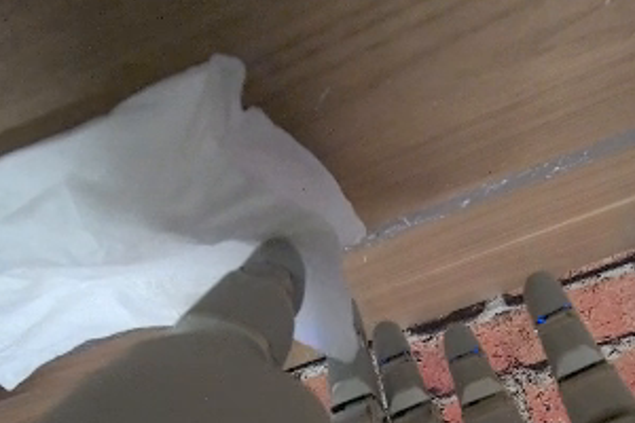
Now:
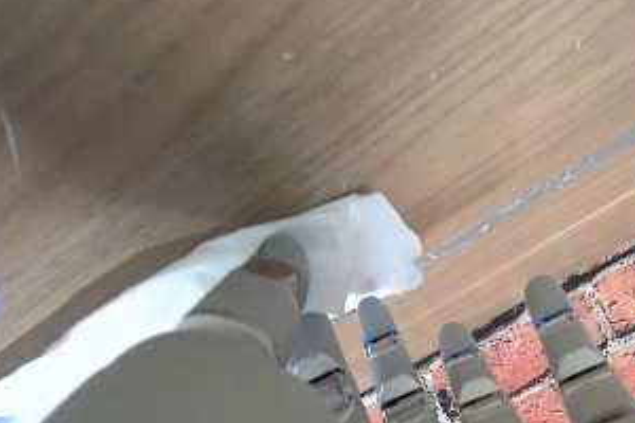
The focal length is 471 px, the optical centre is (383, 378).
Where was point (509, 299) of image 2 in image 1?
[473, 293]
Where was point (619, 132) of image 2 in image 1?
[617, 131]
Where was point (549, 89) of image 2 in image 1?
[566, 48]
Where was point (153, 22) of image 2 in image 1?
out of view
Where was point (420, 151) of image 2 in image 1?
[417, 78]
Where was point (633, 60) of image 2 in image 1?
out of view
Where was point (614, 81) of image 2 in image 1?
[631, 64]
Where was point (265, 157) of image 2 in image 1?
[232, 16]
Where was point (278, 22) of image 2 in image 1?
out of view
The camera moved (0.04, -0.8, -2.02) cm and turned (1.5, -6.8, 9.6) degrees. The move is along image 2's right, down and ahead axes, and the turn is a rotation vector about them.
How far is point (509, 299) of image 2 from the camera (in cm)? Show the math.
Match in image 1: (473, 293)
Lens distortion: small, but non-square pixels can throw off triangulation
Depth ≈ 43.5 cm
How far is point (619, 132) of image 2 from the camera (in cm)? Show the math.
Match in image 1: (617, 131)
Lens distortion: small, but non-square pixels can throw off triangulation
Depth ≈ 21.7 cm
